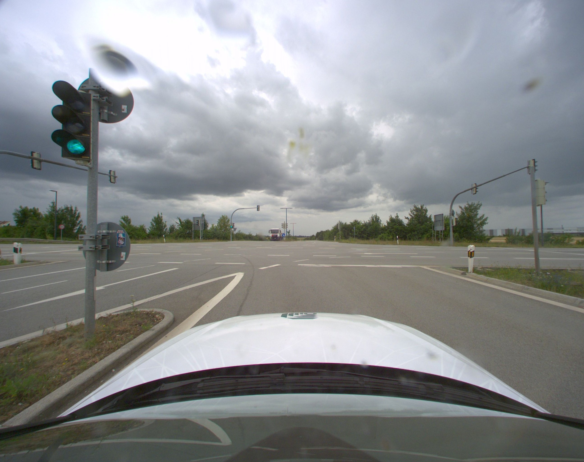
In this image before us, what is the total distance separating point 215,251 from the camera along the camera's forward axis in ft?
54.9

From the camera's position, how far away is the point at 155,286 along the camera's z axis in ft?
20.4

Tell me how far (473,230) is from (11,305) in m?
40.6

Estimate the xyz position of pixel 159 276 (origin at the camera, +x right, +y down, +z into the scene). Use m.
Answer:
(-4.73, 1.60, 7.57)

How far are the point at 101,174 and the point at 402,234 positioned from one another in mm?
41881

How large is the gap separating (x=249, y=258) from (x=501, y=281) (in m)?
10.6

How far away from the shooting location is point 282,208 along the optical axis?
148 ft

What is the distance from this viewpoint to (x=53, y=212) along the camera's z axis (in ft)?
110

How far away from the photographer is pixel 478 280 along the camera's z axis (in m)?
6.69

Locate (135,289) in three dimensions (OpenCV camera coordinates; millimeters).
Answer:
(-4340, 1589, 5888)

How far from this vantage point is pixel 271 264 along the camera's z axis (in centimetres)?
1015

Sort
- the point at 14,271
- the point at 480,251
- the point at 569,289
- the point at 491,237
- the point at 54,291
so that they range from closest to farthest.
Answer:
the point at 569,289
the point at 54,291
the point at 14,271
the point at 480,251
the point at 491,237

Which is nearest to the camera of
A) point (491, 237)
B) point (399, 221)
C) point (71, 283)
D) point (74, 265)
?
point (71, 283)

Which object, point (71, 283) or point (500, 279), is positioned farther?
point (71, 283)

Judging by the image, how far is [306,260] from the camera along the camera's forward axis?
11.4 m

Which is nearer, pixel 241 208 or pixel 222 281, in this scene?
pixel 222 281

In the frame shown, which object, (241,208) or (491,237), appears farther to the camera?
(241,208)

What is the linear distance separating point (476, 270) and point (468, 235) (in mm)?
29061

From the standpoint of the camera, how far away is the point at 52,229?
111ft

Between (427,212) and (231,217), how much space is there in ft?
113

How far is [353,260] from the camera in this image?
11.5m

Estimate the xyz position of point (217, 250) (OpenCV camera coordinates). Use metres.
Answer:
(-6.28, 1.67, 17.43)

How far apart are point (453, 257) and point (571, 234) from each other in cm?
3070
